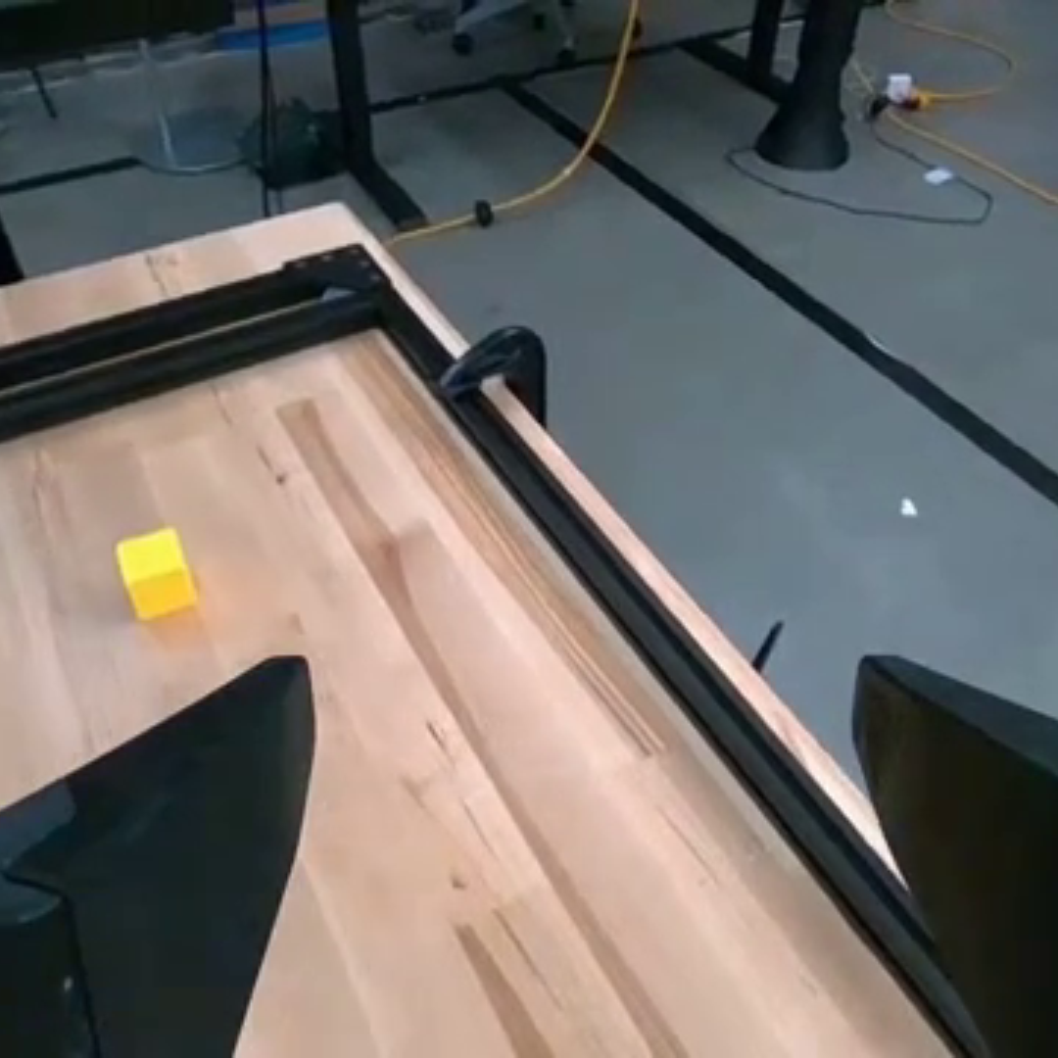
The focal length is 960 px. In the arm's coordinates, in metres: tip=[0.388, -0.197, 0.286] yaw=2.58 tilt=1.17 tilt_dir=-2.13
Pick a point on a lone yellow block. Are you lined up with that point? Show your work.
Lone yellow block: at (154, 574)
Going straight down, the gripper lands: below the image
Offset right in the image ≈ -0.190 m
Offset up in the image ≈ 0.262 m
Image right, in the arm's axes = (cos(yaw), sin(yaw)) = (cos(2.58), sin(2.58)) = (-0.846, 0.533)
Image up, in the arm's axes = (-sin(yaw), cos(yaw)) = (-0.533, -0.846)
Move = offset right × image right + offset up × image up = -0.190 × (-0.846, 0.533) + 0.262 × (-0.533, -0.846) = (0.021, -0.323) m
New position = tip + move = (0.388, -0.197) + (0.021, -0.323) = (0.409, -0.520) m
Distance to move = √(0.021² + (-0.323)²) = 0.324 m
Lined up (within 0.02 m)? 0.324 ≥ 0.02, so no
